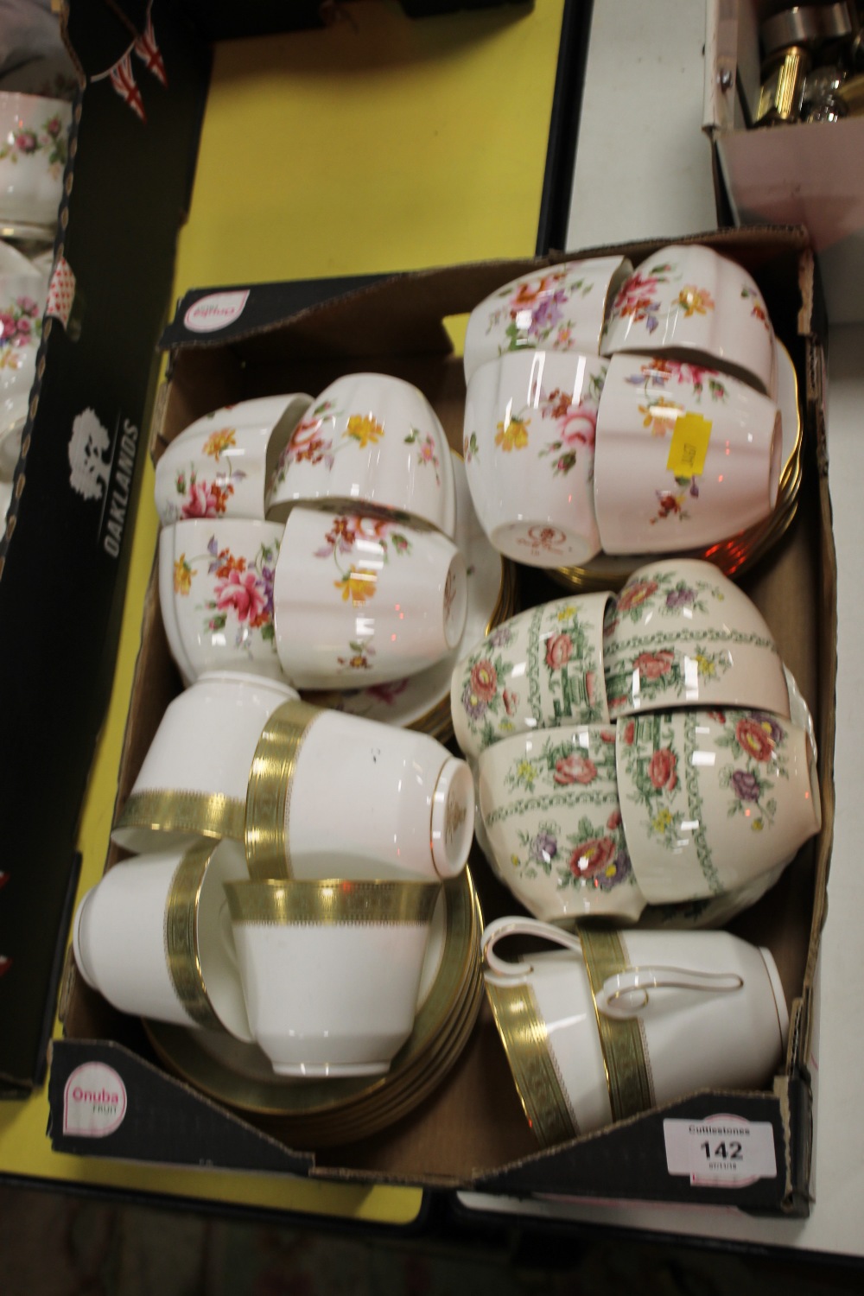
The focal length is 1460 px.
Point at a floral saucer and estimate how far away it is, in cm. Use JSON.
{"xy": [479, 622], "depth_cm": 78.2}
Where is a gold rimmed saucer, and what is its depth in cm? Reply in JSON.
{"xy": [359, 1094], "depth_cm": 70.5}
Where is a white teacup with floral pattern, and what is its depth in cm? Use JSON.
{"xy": [535, 454], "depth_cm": 69.2}
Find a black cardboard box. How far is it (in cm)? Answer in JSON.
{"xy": [485, 1083], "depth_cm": 74.1}
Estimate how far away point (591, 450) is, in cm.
69.0
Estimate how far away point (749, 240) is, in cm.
72.4
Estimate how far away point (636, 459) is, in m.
0.677
